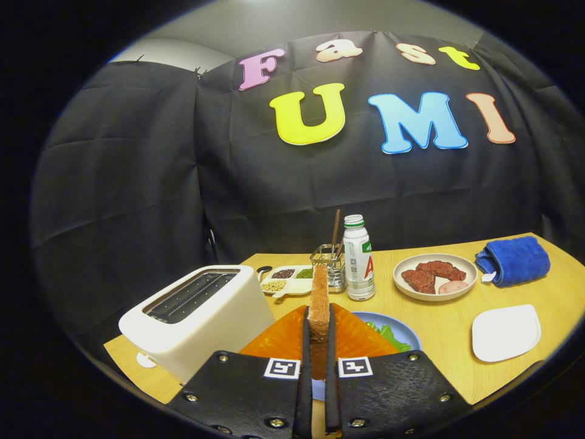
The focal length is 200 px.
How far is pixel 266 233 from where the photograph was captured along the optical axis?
78.7cm

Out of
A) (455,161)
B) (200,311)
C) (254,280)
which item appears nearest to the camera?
(200,311)

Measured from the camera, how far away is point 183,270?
71.8 centimetres

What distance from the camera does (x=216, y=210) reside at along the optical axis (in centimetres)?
84.0

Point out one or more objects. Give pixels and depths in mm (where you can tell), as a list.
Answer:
- white bottle [358,259]: 343 mm
- white toaster [200,317]: 154 mm
- blue plate [398,325]: 226 mm
- rolled blue towel [514,261]
- metal utensil holder [330,268]
- orange mat [292,341]

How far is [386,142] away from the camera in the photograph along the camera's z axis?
0.572m

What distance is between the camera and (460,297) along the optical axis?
250 millimetres

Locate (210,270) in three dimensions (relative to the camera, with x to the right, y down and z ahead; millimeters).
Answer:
(-138, 94, 294)

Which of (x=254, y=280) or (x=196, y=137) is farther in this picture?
(x=196, y=137)

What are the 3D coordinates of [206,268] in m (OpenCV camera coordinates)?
(-0.146, 0.091, 0.296)

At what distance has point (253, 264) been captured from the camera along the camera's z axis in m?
0.683

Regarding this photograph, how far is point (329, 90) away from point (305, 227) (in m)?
0.638

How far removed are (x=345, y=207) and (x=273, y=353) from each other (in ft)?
2.078

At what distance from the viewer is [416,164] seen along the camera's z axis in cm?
54.7

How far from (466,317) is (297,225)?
0.634 metres

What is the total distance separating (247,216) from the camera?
2.617ft

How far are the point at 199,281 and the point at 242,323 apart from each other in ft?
0.347

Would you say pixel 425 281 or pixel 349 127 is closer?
pixel 425 281
